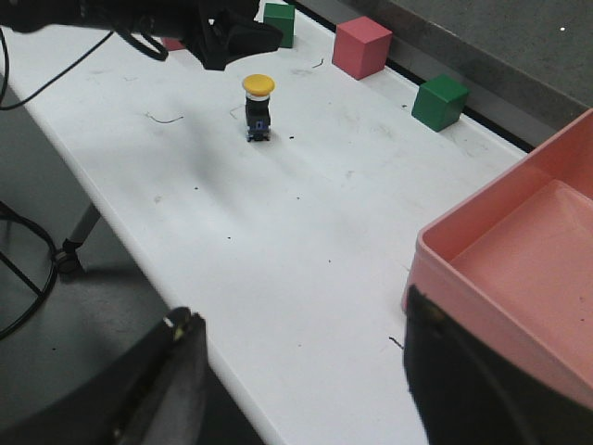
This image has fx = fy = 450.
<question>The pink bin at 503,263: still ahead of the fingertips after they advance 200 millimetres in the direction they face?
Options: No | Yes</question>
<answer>Yes</answer>
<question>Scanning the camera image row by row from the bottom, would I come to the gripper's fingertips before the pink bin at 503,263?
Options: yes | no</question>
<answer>yes</answer>
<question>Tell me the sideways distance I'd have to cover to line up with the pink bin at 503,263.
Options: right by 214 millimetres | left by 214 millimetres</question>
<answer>right by 214 millimetres</answer>
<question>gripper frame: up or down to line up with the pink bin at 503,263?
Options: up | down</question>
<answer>down</answer>
